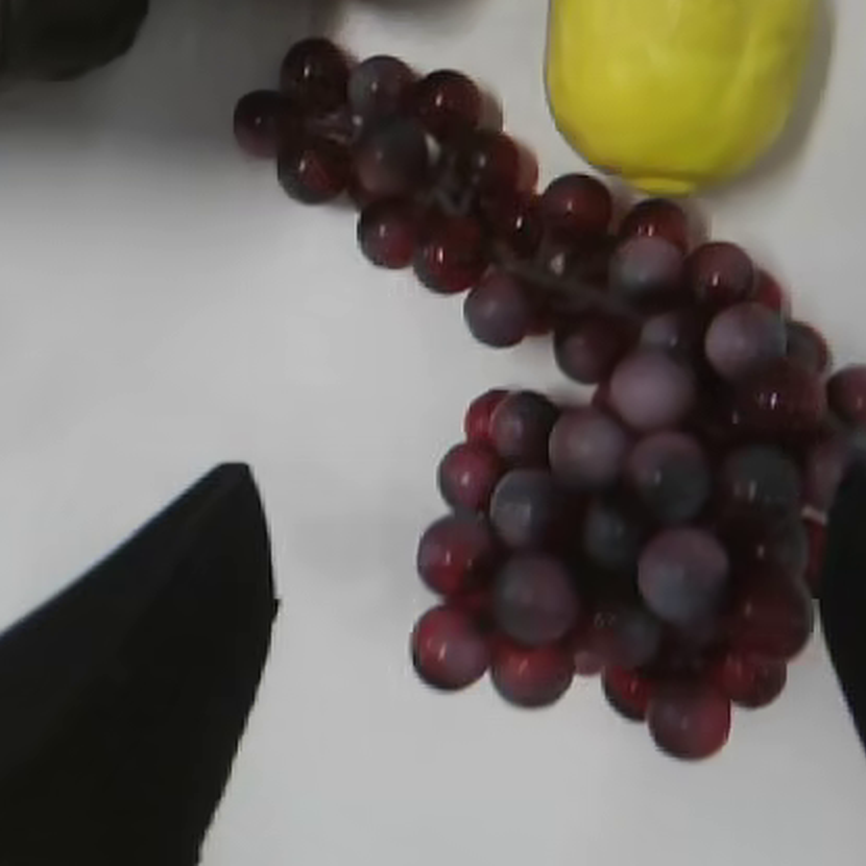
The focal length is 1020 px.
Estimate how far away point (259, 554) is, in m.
0.119
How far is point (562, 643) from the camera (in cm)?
22.2
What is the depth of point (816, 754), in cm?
28.7
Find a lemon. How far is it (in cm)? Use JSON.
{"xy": [681, 17], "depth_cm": 22.0}
